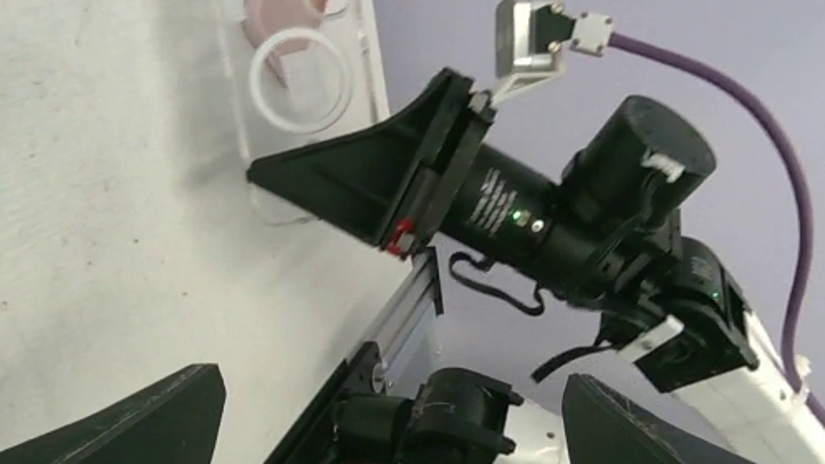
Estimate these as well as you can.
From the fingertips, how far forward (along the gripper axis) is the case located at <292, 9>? The case located at <292, 9>: 39 cm.
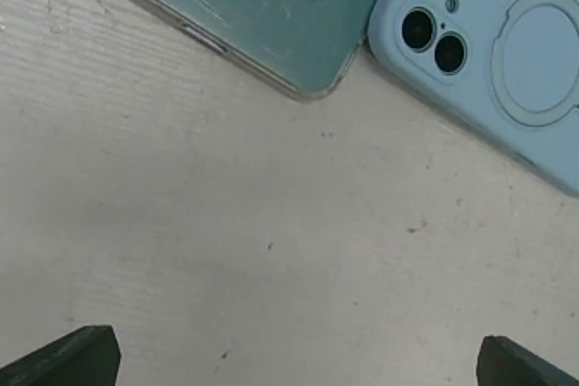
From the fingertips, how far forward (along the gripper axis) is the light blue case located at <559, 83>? The light blue case located at <559, 83>: 17 cm.
